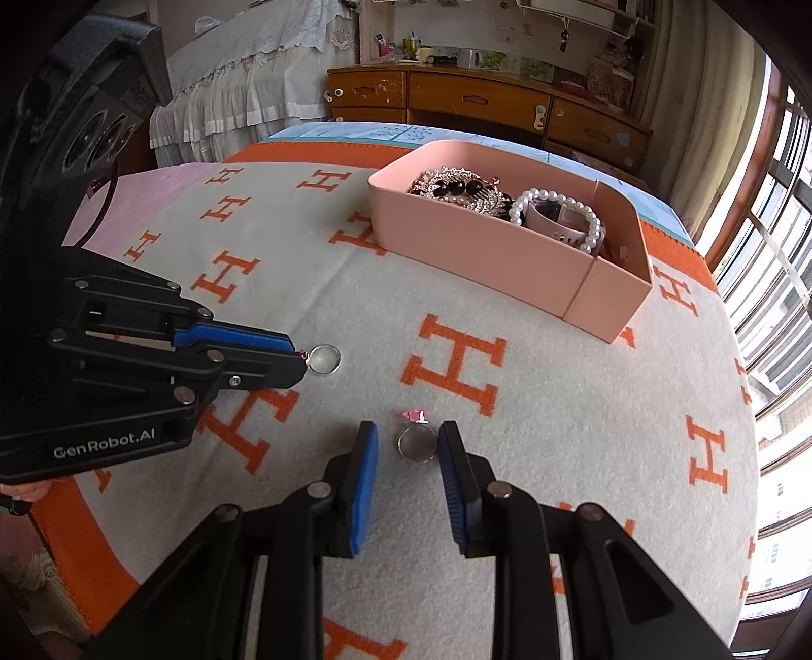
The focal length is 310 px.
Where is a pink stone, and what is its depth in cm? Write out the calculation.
Location: (417, 441)
Opposite edges: (416, 410), (416, 462)
Apparent span = 462 - 410 = 52 px
True span ≈ 2.3 cm
Distance = focal length * true span / apparent span = 310 * 2.3 / 52 = 13.7 cm
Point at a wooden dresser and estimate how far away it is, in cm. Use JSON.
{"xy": [486, 106], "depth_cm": 76.5}
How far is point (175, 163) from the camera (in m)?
1.334
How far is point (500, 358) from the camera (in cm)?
15.2
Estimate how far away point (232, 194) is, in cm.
27.0
